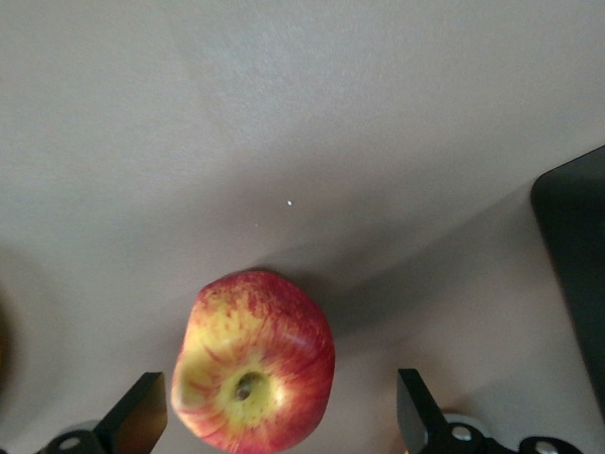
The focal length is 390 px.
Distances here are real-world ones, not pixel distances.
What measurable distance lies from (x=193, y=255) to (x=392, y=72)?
0.132m

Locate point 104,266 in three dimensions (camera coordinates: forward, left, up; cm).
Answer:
(19.9, 10.0, -2.0)

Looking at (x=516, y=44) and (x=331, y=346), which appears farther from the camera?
(x=516, y=44)

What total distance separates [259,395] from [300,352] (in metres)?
0.024

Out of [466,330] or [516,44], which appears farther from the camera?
[466,330]

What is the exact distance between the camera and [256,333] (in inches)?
5.76

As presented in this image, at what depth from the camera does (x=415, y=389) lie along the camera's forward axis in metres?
0.130

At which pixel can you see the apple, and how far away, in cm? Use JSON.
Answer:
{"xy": [253, 363], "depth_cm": 14.7}

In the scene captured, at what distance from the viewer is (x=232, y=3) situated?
0.176 meters

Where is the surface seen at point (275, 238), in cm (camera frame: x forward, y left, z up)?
(19.9, 1.3, -0.6)

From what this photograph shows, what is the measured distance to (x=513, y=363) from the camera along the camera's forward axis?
0.221 m

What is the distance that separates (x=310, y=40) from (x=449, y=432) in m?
0.164

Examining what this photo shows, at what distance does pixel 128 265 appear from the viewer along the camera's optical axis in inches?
7.84

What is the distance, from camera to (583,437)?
0.766 ft

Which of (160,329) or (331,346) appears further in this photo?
(160,329)

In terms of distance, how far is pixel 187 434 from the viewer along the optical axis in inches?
8.75

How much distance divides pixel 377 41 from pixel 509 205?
10.6 centimetres

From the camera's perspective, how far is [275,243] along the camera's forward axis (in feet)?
0.655
